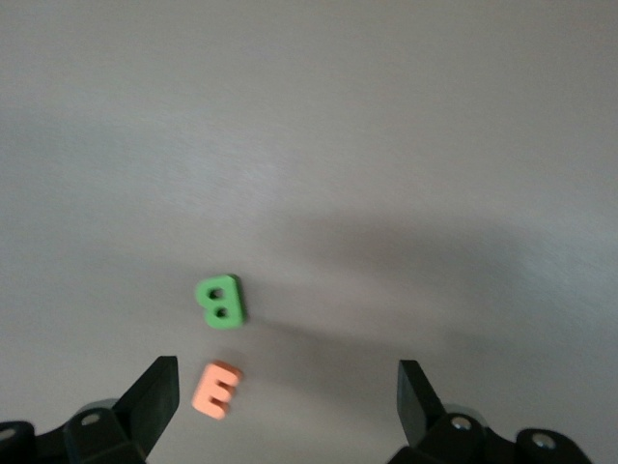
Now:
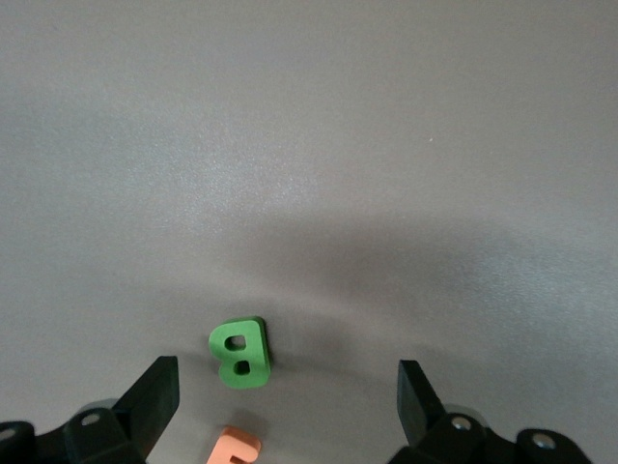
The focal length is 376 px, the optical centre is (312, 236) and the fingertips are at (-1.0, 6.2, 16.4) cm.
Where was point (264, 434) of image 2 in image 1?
[243, 364]
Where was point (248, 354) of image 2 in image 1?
[227, 302]
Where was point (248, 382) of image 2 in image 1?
[228, 324]
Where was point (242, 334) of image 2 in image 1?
[221, 288]
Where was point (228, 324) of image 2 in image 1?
[209, 279]
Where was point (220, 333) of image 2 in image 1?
[202, 287]
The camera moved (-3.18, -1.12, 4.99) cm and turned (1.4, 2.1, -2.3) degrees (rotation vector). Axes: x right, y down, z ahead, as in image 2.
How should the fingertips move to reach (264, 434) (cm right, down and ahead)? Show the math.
In image 1: (243, 364)
Lens distortion: small
With the camera's turn undone = (243, 364) rotated by (-1.4, -2.1, 2.3) degrees = (223, 372)
Disparity in y = 372 - 434 = -62 px
Pixels from centre = 372 - 236 = 136 px
Depth = (focal length * move down - pixels from centre * move ahead) / disparity = (376 * (-1.12) - 136 * 4.99) / (-62) = (-421.12 - 678.64) / (-62) = -1099.76 / (-62) = 17.7 cm
Right of the camera = (x - centre x) * depth / focal length = (264 - 312) * 17.7 / 376 = -2.3 cm
Down from the camera = (y - centre y) * depth / focal length = (434 - 236) * 17.7 / 376 = 9.3 cm
From the fingertips = (right, down, depth) - fingertips = (-2.3, 9.3, 17.7) - (-1.0, 6.2, 16.4) = (-1.3, 3.1, 1.3) cm
If I closed now, would that point be between the fingertips? no
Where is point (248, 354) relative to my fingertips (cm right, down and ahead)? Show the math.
In image 1: (227, 302)
Lens distortion: small
With the camera's turn undone = (227, 302) rotated by (-1.4, -2.1, 2.3) degrees = (209, 308)
Disparity in y = 308 - 354 = -46 px
Pixels from centre = 308 - 236 = 72 px
Depth = (focal length * move down - pixels from centre * move ahead) / disparity = (376 * (-1.12) - 72 * 4.99) / (-46) = (-421.12 - 359.28) / (-46) = -780.4 / (-46) = 17.0 cm
Right of the camera = (x - centre x) * depth / focal length = (248 - 312) * 17.0 / 376 = -2.9 cm
Down from the camera = (y - centre y) * depth / focal length = (354 - 236) * 17.0 / 376 = 5.3 cm
From the fingertips = (right, down, depth) - fingertips = (-2.9, 5.3, 17.0) - (-1.0, 6.2, 16.4) = (-1.9, -0.9, 0.6) cm
If I closed now, would that point be between the fingertips? maybe
